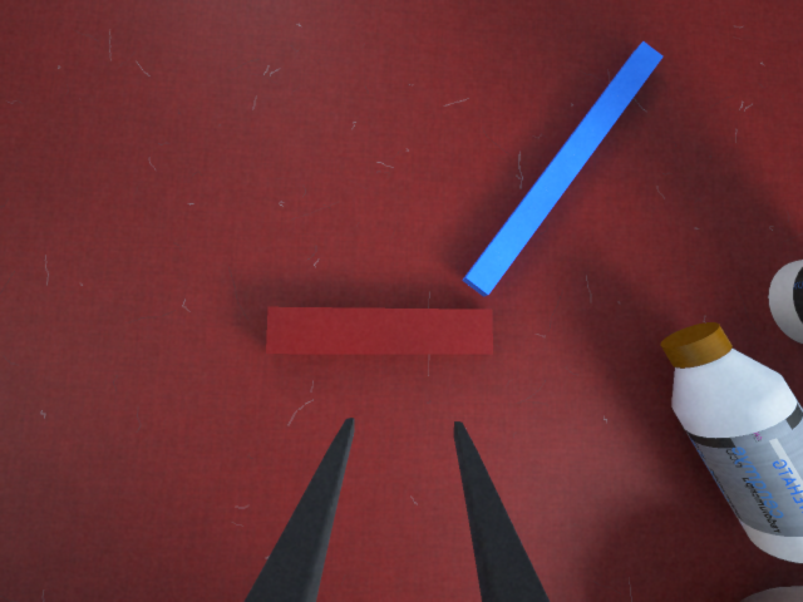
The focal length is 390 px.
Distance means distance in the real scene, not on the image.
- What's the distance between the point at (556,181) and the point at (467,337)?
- 4.5 inches.
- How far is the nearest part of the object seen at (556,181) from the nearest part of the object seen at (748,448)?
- 3.8 inches.
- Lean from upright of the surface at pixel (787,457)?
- 73 deg.
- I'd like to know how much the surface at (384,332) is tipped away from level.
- 0 deg.
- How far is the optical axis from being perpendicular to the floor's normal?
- 82 deg.
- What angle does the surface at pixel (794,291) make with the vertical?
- 1 deg.
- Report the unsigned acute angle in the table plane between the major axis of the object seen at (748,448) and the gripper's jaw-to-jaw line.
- 59 deg.
